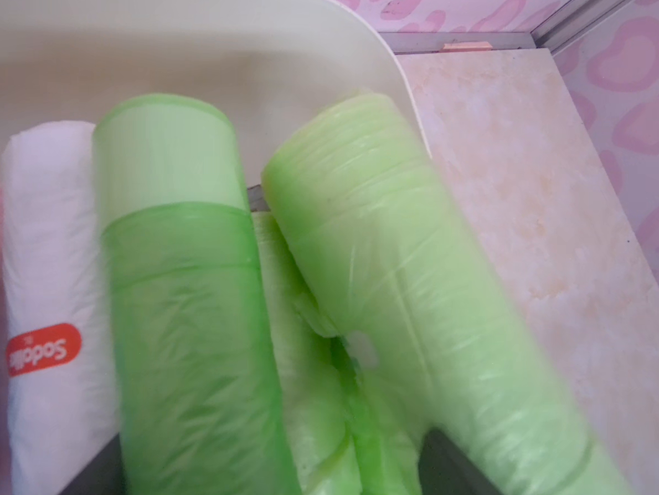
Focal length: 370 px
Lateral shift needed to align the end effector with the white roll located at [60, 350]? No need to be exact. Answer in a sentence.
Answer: The left/right displacement of the white roll located at [60, 350] relative to the tool tip is 6 cm left.
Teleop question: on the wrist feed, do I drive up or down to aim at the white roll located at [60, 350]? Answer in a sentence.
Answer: In the gripper's camera frame, the direction toward the white roll located at [60, 350] is up.
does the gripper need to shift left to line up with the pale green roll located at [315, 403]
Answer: no
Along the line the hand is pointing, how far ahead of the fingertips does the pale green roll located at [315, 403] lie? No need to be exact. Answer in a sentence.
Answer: Along where the gripper points, the separation between its tips and the pale green roll located at [315, 403] is 2 cm.
